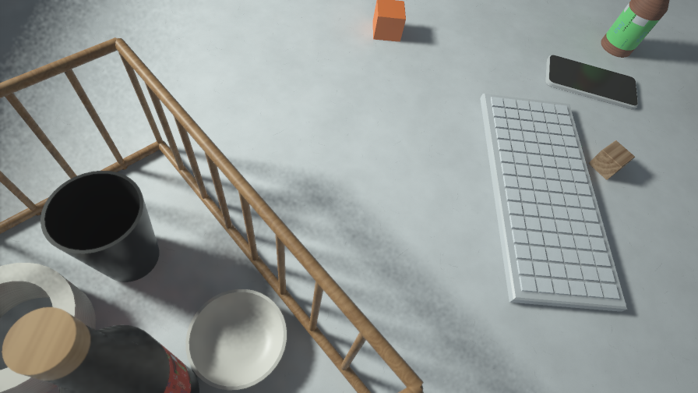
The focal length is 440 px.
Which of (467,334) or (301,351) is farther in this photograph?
(467,334)

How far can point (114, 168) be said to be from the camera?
497mm

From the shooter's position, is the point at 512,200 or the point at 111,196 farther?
the point at 512,200

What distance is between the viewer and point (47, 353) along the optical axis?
196mm

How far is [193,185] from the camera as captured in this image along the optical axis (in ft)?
1.627

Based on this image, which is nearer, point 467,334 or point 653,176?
point 467,334

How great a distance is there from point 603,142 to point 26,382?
0.713 m

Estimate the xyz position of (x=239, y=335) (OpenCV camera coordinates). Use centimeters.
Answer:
(-10.7, 13.6, 42.6)

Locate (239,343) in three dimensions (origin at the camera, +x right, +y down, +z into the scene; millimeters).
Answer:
(-106, 142, 423)

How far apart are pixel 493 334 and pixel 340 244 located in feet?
0.621

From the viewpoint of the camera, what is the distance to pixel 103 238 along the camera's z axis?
446mm

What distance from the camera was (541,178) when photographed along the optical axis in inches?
21.82

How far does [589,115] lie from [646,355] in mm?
340

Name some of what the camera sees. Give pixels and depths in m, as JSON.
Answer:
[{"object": "cup", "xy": [100, 222], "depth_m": 0.433}, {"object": "bowl", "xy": [236, 339], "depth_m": 0.424}, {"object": "cube", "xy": [389, 20], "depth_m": 0.644}]

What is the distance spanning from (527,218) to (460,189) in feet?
0.282

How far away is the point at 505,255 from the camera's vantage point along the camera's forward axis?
0.498 metres

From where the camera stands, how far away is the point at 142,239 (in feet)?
1.290

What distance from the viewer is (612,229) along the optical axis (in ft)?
1.789
